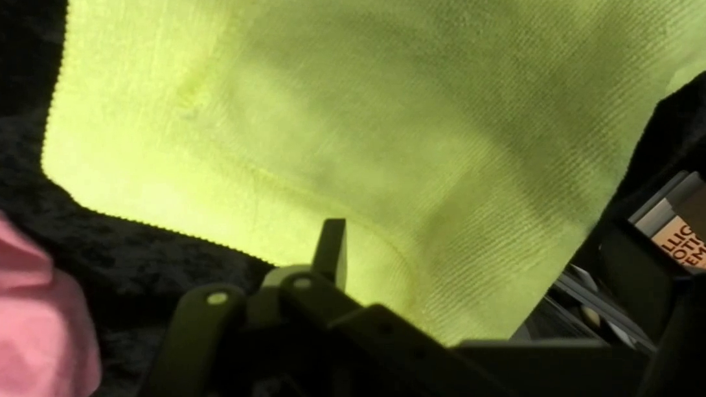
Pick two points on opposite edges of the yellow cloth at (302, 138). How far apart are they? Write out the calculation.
Actual span ≈ 20.2 cm
Edges: (46, 138), (637, 138)
Apparent span = 637 - 46 = 591 px
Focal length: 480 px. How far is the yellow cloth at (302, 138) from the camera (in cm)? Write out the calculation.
Distance from the camera = focal length · actual span / apparent span = 480 · 20.2 / 591 = 16.4 cm
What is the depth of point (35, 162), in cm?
19.0
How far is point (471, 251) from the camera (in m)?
0.172
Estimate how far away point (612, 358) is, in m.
0.092
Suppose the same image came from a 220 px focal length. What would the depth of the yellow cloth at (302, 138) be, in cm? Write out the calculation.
Distance from the camera = focal length · actual span / apparent span = 220 · 20.2 / 591 = 7.5 cm
